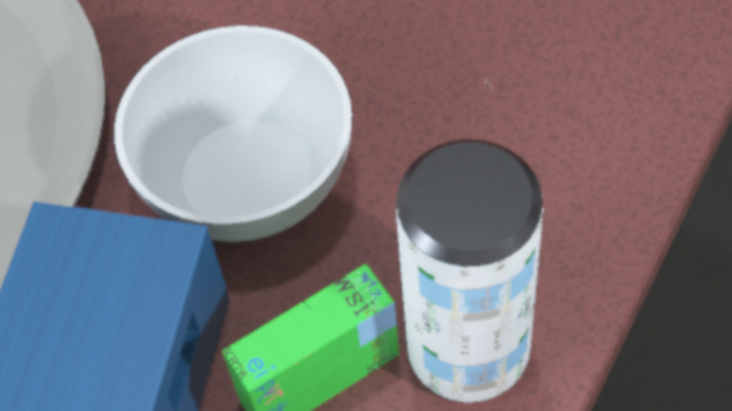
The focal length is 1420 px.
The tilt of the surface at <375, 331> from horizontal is 90 deg.
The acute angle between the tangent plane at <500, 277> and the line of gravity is 0 deg.
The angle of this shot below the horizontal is 60 deg.
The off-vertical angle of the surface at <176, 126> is 32 deg.
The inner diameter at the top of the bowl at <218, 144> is 3.9 in.
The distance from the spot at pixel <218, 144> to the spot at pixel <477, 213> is 8.3 in.
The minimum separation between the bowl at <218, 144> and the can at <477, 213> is 2.3 in.
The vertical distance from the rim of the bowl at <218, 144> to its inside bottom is 1.8 in.
